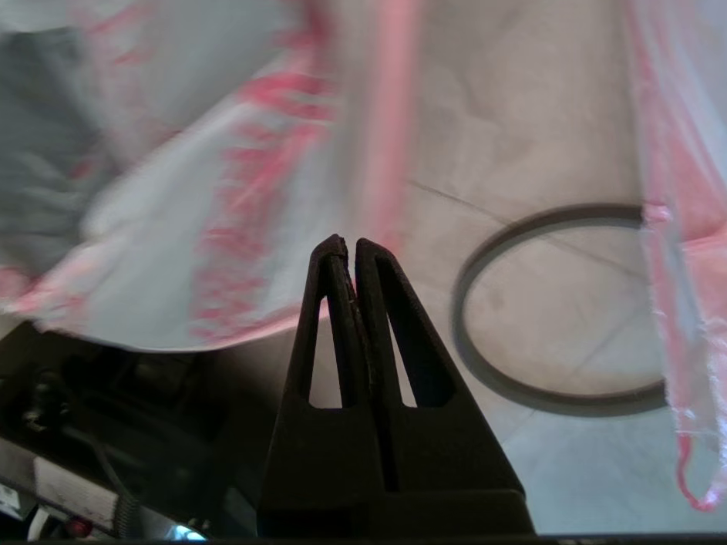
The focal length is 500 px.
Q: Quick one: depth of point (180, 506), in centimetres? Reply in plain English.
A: The camera sees point (180, 506) at a depth of 43.2 centimetres.
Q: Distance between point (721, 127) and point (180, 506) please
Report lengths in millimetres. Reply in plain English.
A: The Euclidean distance from point (721, 127) to point (180, 506) measures 478 millimetres.
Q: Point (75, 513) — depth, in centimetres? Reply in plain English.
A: The distance from the camera to point (75, 513) is 45.9 centimetres.
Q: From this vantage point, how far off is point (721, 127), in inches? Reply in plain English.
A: The estimated depth of point (721, 127) from the camera is 10.8 inches.
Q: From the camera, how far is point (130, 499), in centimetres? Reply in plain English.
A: The estimated depth of point (130, 499) from the camera is 41.4 centimetres.
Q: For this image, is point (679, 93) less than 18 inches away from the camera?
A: Yep
